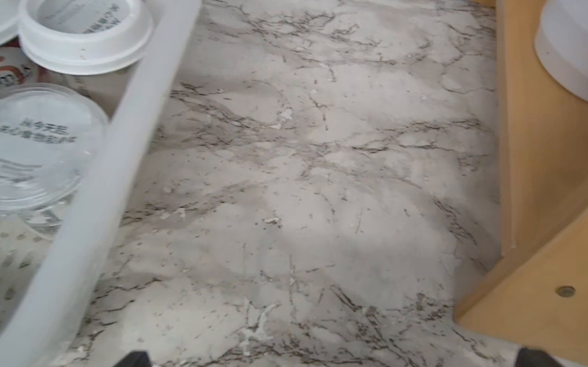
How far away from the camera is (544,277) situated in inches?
6.95

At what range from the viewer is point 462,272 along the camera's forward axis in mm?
257

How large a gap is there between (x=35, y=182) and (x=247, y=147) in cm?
13.5

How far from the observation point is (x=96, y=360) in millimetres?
218

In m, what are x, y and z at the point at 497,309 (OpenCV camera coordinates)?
(0.116, 0.065, 0.208)

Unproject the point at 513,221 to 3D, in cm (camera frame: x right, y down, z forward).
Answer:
(11.6, 1.8, 19.1)

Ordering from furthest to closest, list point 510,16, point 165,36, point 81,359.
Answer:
1. point 510,16
2. point 81,359
3. point 165,36

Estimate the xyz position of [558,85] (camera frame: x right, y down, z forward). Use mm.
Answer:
(185, -63, 245)

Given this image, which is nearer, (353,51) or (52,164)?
(52,164)

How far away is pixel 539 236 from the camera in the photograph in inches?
6.50

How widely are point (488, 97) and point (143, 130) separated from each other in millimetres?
312

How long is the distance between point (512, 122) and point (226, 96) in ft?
0.71

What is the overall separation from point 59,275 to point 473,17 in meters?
0.44

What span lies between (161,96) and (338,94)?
0.608ft

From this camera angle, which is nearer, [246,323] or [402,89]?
[246,323]

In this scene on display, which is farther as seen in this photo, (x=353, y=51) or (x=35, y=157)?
(x=353, y=51)

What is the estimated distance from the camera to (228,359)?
222mm

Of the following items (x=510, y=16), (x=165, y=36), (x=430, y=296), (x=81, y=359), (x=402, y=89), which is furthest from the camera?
(x=402, y=89)

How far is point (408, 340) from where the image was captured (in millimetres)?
233

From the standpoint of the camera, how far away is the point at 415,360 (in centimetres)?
22.8

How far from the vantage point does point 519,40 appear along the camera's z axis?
0.26 metres

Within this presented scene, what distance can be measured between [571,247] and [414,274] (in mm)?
109

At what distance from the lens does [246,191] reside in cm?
27.6
